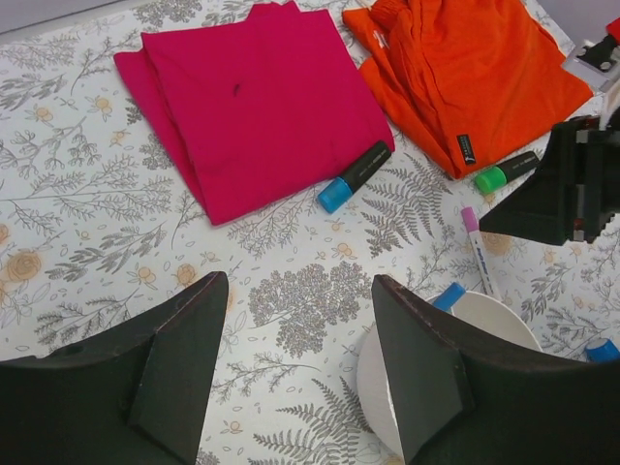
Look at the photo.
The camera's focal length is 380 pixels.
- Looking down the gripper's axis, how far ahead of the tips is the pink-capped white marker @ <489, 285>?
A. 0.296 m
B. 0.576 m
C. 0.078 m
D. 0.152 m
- D
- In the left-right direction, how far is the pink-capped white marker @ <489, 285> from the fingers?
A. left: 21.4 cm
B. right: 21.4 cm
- B
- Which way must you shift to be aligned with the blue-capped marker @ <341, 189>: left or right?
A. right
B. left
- A
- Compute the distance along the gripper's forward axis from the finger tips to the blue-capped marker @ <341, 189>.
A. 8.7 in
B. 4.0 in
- A
